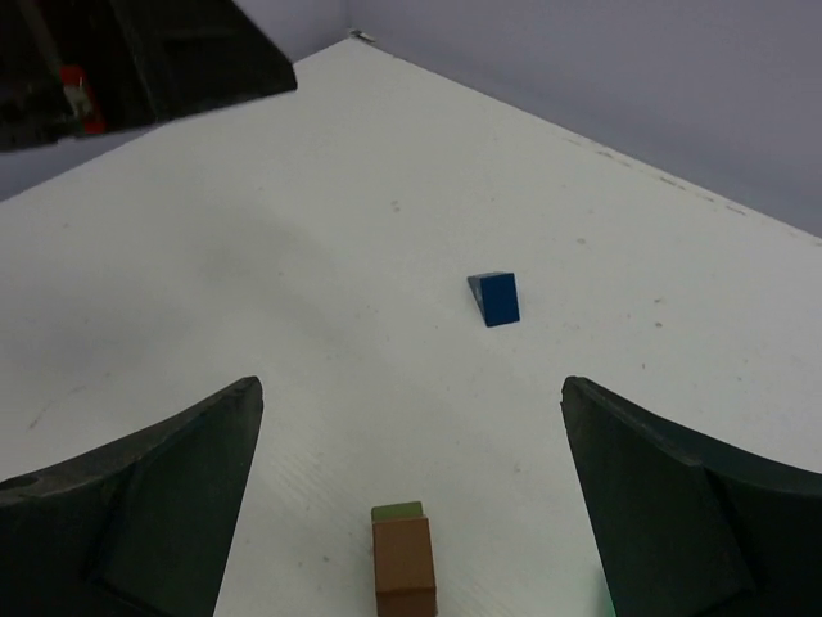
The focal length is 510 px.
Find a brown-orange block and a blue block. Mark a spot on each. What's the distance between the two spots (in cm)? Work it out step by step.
Brown-orange block: pixel (403, 555), depth ≈ 25.6 cm
Blue block: pixel (495, 288), depth ≈ 41.1 cm
Difference across the image ≈ 16.0 cm
Depth difference = 41.1 - 25.6 = 15.5 cm
Total distance = √(difference across the image² + depth difference²) = √(16.0² + 15.5²) = 22.3 cm
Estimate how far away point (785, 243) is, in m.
0.476
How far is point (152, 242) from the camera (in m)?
0.470
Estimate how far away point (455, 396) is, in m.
0.370
